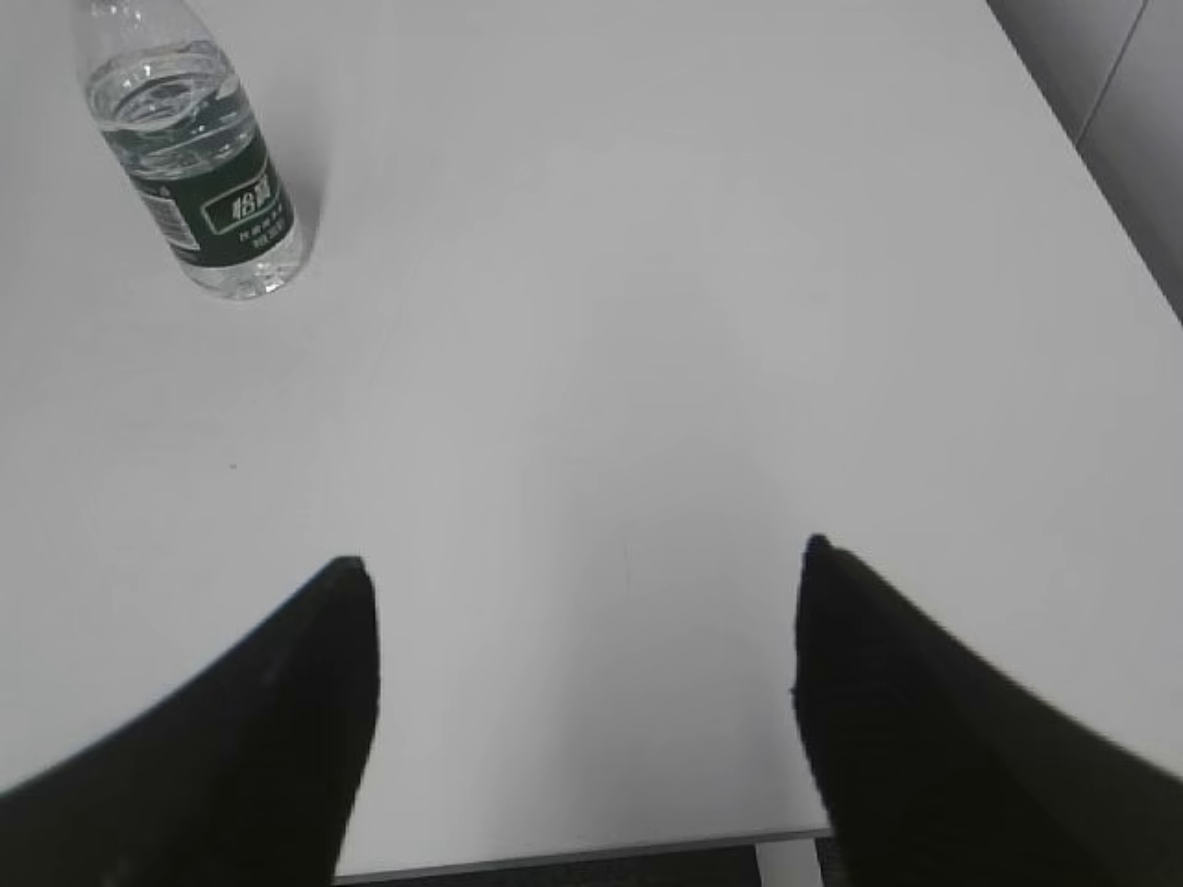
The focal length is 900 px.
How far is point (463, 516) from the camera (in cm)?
37.5
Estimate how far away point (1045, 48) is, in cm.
56.8
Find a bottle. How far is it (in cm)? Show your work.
Location: (170, 109)
Opposite edges: (127, 170), (248, 103)
Size in the image = √((248 - 127)² + (170 - 103)²) = 138 px
Real size ≈ 5.7 cm
Depth = focal length × real size / size in the image = 900 × 5.7 / 138 = 37.2 cm
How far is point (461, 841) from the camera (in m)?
0.303
